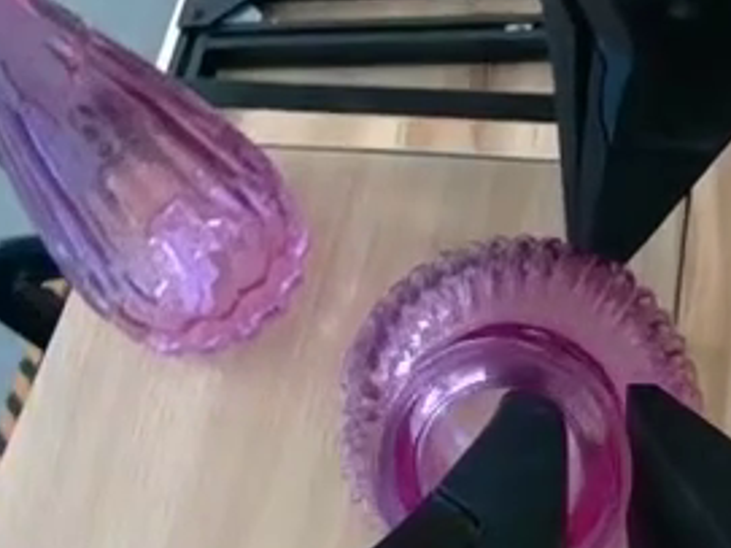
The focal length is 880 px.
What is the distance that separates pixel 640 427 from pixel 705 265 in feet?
1.133

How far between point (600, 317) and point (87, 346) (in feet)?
0.684

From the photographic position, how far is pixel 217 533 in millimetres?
254

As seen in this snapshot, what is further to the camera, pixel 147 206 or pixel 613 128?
pixel 147 206

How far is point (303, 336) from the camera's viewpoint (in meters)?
0.277

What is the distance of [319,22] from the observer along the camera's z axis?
0.525m

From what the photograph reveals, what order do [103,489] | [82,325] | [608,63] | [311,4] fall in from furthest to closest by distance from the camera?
1. [311,4]
2. [82,325]
3. [103,489]
4. [608,63]

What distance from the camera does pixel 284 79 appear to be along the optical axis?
52.2cm

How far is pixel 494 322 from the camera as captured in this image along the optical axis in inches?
4.78

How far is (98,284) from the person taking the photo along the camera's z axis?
0.255m

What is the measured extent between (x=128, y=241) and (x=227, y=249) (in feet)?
0.093

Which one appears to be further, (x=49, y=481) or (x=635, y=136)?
(x=49, y=481)

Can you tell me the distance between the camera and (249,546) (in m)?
0.249

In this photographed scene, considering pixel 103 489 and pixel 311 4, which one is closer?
pixel 103 489

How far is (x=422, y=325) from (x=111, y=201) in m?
0.132

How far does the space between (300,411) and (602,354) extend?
0.155 metres

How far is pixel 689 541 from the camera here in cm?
7.0

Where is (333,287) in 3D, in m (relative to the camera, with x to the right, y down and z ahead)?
(-0.009, 0.004, 0.283)

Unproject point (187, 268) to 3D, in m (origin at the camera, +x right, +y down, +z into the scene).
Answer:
(-0.048, -0.002, 0.256)

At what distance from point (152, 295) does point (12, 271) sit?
245mm

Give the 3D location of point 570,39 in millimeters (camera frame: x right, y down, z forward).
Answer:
(42, -48, 175)

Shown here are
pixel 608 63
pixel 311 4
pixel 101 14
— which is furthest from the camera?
pixel 101 14

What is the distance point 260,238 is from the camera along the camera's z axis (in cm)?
26.9
